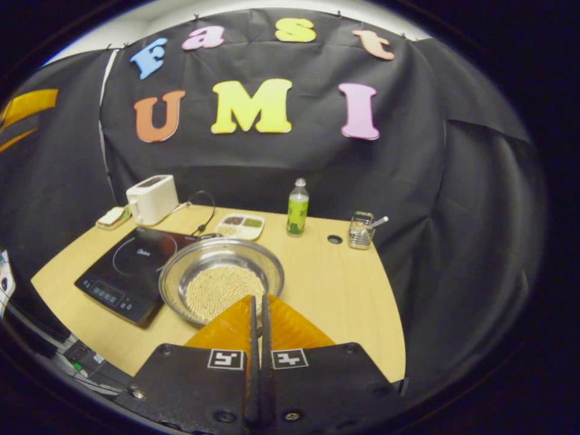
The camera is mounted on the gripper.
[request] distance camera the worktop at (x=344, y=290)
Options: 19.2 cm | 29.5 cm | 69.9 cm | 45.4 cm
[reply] 45.4 cm
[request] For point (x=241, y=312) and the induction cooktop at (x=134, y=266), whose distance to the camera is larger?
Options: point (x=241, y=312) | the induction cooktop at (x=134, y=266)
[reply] the induction cooktop at (x=134, y=266)
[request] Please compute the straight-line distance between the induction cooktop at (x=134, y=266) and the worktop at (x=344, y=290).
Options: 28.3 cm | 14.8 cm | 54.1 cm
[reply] 54.1 cm
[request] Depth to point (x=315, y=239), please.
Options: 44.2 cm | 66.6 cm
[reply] 66.6 cm
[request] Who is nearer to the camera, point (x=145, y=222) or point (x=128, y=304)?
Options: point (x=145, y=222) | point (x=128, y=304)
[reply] point (x=128, y=304)
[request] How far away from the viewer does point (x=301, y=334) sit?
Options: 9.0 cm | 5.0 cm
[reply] 9.0 cm
